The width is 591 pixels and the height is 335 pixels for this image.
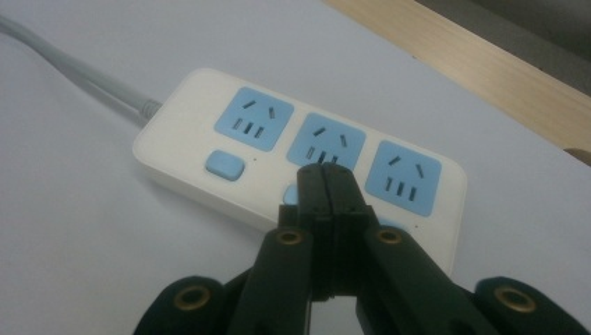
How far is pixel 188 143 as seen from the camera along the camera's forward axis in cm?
15.6

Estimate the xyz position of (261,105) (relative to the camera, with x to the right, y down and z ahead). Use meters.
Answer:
(-0.019, -0.035, 0.170)

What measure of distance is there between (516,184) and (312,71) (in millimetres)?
155

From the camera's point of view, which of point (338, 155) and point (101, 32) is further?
point (101, 32)

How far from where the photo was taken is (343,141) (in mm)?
162

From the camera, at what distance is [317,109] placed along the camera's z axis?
0.562ft

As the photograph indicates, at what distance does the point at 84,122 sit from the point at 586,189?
0.324 meters

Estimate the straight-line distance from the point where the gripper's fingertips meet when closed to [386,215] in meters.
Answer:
0.050

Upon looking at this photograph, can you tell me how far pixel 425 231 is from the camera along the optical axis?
14.3cm

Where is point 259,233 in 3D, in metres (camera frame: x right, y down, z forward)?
(-0.019, 0.036, 0.166)

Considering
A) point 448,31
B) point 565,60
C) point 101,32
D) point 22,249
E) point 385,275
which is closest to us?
point 385,275

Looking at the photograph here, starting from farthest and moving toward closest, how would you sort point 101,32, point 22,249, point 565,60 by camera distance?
point 565,60
point 101,32
point 22,249

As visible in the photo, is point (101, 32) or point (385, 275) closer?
point (385, 275)

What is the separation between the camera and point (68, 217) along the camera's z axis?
0.535 feet

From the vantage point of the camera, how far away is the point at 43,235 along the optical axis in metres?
0.158

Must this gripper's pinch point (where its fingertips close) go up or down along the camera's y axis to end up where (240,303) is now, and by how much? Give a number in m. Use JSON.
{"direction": "down", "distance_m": 0.017}

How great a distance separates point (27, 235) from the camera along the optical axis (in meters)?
0.157

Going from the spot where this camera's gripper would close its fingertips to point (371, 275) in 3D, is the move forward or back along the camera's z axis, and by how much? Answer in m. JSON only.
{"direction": "back", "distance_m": 0.044}

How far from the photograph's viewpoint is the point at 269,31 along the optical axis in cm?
24.0

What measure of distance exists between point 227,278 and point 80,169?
0.109m

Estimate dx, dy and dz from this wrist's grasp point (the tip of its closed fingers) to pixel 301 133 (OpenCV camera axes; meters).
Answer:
(-0.005, -0.025, 0.050)

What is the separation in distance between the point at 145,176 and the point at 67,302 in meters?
0.071

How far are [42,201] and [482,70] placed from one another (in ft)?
1.112

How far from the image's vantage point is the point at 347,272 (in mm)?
79

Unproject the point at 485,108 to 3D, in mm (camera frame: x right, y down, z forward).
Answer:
(139, -43, 220)

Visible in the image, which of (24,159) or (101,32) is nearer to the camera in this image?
(24,159)

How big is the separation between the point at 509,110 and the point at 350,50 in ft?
0.463
